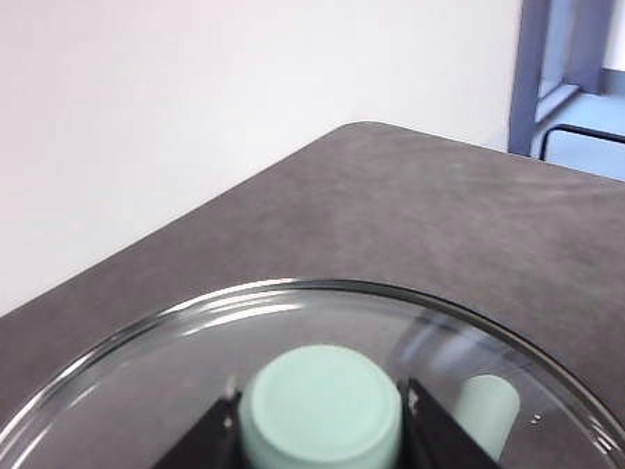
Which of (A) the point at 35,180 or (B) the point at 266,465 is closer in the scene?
(B) the point at 266,465

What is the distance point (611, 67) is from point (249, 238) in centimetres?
288.3

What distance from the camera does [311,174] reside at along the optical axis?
2.640ft

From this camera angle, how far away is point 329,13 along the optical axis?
82.4 centimetres

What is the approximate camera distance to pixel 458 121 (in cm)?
122.2

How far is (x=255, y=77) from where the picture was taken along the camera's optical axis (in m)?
0.755

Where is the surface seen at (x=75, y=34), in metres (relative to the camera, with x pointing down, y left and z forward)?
(-0.175, 0.207, 0.566)

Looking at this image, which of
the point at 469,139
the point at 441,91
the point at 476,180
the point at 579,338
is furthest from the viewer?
the point at 469,139

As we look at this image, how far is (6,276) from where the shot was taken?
583mm

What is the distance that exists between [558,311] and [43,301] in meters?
0.478

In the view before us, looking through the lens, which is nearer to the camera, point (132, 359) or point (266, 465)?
point (266, 465)

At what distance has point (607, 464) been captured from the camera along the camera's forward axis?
0.152 metres

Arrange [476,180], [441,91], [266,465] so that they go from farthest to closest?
[441,91] → [476,180] → [266,465]

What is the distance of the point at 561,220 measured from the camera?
688 millimetres

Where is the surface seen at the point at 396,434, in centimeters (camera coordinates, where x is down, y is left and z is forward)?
(3.2, -1.3, 10.0)

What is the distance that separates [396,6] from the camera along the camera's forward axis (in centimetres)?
93.6

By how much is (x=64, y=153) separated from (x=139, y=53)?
122 millimetres

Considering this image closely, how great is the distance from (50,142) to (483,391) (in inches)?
20.22

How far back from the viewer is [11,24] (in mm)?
521

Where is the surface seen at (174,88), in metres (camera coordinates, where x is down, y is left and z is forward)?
(-0.152, 0.143, 0.667)

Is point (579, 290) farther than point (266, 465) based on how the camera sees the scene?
Yes

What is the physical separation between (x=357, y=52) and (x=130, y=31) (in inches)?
14.86

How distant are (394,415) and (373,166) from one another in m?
0.726
